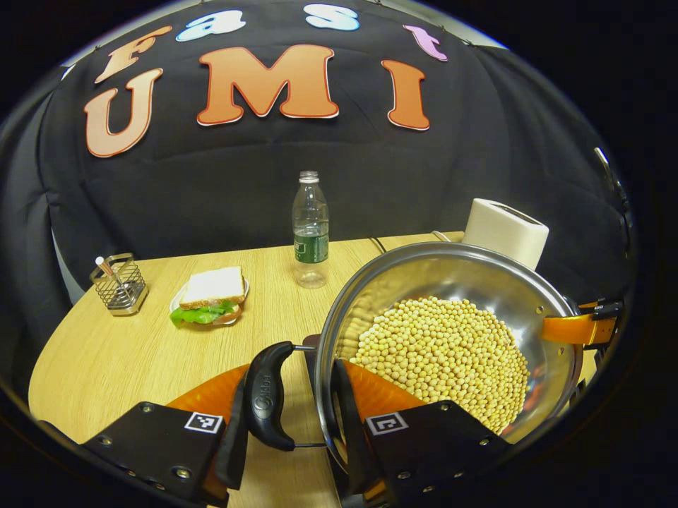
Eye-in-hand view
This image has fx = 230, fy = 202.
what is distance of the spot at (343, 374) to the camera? 11.2 centimeters.
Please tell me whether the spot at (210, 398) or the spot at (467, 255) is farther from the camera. The spot at (467, 255).
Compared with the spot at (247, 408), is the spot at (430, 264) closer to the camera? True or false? False.
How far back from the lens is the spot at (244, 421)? 6.2 centimeters.
